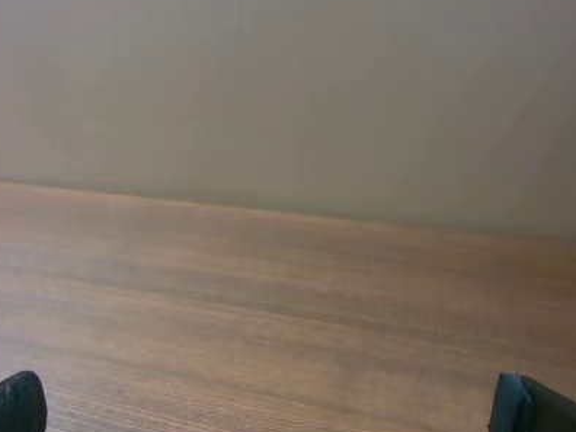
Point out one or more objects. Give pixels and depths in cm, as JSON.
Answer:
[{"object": "pale wall", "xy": [281, 82], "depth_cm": 60.0}]

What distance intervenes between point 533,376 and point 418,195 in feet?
0.968

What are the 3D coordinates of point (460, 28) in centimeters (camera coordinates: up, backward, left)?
(21.0, -53.3, -19.3)

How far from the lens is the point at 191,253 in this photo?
539 mm

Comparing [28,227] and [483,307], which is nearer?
[483,307]

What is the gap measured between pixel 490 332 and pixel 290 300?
183 mm

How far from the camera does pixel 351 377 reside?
36.4cm

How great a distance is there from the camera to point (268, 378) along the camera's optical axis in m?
0.360

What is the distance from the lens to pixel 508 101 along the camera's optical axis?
1.818 feet

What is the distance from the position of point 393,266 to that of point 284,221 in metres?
0.166

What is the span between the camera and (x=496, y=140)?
0.574 metres

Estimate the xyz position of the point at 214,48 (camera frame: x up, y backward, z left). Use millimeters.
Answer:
(212, -600, 93)

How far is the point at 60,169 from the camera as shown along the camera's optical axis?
28.47 inches

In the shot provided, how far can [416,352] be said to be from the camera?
1.285 ft

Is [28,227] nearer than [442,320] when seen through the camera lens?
No

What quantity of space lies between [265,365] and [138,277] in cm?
18.9

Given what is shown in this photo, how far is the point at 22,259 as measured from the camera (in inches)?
20.45

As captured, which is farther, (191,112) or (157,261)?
(191,112)
